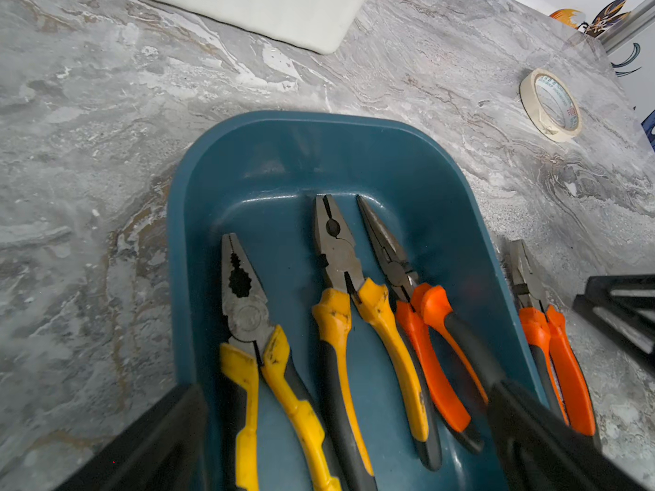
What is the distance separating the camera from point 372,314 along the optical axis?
0.625 feet

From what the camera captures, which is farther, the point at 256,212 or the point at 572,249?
the point at 572,249

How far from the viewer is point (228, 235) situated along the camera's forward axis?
172 millimetres

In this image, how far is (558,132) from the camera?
35.4cm

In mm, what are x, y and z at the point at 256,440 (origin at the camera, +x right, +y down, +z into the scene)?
(-32, 83, 151)

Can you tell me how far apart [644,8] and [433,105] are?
588 mm

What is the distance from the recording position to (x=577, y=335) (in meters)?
0.28

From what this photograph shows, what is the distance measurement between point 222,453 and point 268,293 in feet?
0.24

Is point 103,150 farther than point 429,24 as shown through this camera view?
No

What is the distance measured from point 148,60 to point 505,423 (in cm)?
25.3

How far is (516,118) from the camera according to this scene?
34.9 centimetres

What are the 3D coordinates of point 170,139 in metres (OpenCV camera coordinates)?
(-0.094, -0.061, 0.192)

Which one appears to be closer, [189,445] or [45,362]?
[189,445]

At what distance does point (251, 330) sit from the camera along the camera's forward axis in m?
0.16

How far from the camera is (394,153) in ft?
0.62

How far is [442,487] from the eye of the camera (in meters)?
0.19

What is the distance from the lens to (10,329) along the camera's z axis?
145 mm

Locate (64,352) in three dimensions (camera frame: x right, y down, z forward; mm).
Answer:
(-116, 44, 149)

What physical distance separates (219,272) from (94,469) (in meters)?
0.12

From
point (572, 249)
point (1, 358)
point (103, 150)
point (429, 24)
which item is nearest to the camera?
point (1, 358)

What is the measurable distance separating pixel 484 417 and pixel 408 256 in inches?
3.92

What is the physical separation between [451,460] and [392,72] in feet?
0.97

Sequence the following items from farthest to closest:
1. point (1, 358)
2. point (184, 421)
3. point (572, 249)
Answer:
point (572, 249) → point (1, 358) → point (184, 421)
